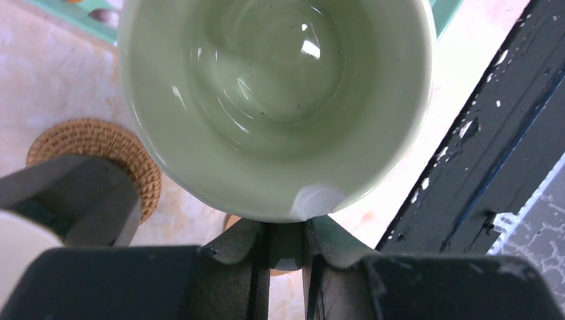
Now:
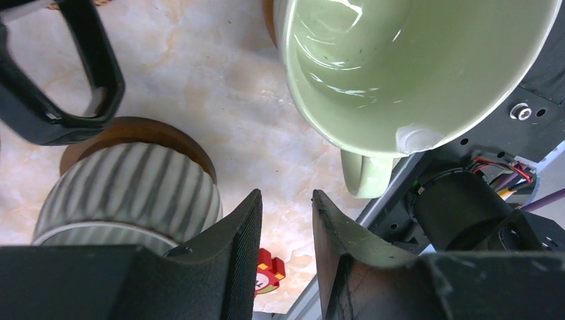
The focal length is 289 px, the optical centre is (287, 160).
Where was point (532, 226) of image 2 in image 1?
moved
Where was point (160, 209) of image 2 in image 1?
out of view
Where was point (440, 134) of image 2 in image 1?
moved
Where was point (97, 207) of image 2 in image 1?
out of view
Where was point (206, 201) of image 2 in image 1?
out of view
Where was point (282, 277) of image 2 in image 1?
out of view
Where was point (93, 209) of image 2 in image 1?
out of view
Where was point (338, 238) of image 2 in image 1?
on the gripper
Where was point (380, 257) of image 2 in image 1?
on the gripper
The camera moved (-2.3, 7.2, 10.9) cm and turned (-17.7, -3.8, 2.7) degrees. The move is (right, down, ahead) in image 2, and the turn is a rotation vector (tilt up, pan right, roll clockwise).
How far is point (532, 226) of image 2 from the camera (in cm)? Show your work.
Same point in image 1: it moved, so can't triangulate
Estimated depth ≈ 16.6 cm
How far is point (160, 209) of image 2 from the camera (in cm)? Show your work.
Same point in image 1: out of view, so can't triangulate
Estimated depth ≈ 14.7 cm
